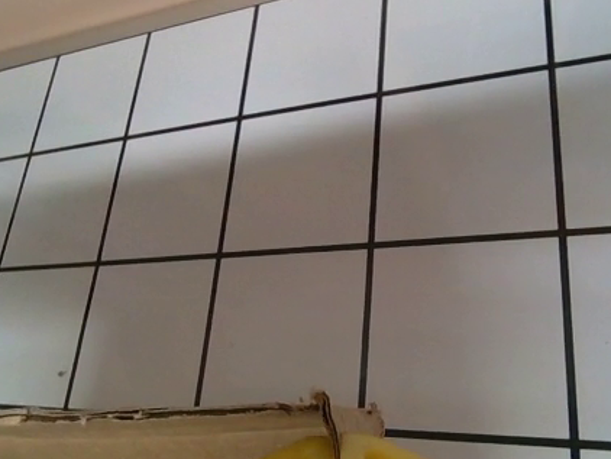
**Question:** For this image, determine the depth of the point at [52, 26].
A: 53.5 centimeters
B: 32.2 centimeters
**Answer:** A

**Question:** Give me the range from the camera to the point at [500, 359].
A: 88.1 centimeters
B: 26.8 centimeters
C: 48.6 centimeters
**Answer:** B

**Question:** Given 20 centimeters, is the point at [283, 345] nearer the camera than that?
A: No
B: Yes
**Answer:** A

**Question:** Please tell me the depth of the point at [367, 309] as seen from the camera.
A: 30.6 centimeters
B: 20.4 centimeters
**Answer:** A

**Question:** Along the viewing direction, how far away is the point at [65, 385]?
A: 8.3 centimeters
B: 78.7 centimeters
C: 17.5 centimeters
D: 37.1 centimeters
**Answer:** D

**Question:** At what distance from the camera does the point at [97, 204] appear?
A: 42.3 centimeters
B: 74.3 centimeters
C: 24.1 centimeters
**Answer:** A

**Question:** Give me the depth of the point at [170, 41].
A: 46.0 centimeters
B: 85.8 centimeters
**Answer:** A

